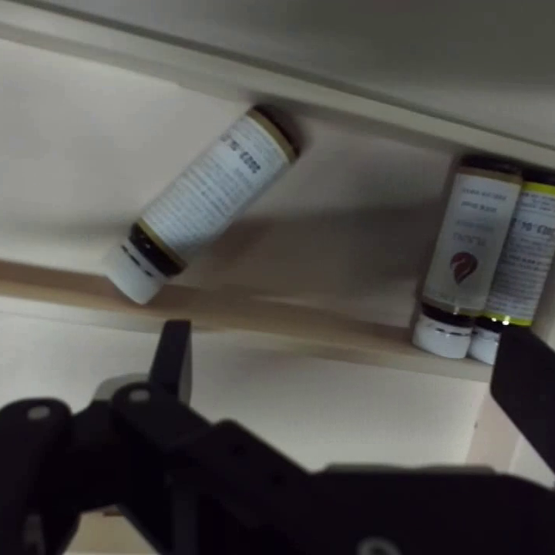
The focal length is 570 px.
### Looking at the bottle seen at (228,176), how wide is it?
0.9 inches

### What is the real-world size of the bottle seen at (228,176) at its longest?
3.1 inches

